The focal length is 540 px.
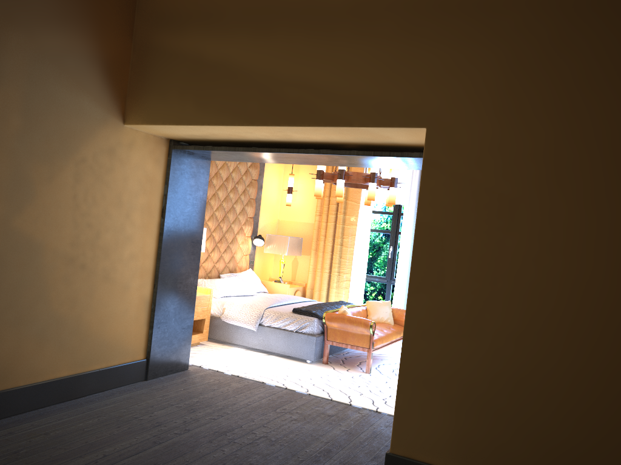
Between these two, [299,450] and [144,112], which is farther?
[144,112]

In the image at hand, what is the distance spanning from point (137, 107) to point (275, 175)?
15.5 feet

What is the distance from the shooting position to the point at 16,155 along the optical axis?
356 centimetres

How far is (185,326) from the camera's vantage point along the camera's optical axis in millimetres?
5287

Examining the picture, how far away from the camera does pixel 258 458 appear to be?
11.4ft

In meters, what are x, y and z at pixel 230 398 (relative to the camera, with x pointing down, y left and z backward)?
(1.34, 0.69, -4.65)

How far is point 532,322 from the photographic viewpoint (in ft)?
9.77

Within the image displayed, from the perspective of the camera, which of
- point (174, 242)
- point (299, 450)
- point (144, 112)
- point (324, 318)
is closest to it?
point (299, 450)

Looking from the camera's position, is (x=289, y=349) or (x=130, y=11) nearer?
(x=130, y=11)

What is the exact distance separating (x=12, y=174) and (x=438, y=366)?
2.99 m

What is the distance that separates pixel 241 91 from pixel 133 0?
133 cm

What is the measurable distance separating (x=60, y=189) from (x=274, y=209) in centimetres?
532

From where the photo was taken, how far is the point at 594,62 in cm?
289

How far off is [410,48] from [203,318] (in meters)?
4.21

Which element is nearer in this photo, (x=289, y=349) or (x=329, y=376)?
(x=329, y=376)

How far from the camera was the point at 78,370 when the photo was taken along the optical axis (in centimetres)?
421

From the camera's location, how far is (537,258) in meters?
2.98

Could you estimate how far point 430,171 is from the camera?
326cm

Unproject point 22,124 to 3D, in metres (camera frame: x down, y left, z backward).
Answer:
(-0.80, 1.92, -3.58)

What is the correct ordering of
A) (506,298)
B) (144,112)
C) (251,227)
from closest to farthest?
(506,298) → (144,112) → (251,227)

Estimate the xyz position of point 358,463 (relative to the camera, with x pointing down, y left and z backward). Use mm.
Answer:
(1460, -316, -3567)

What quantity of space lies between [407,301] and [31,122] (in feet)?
9.08

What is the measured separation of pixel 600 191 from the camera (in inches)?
113
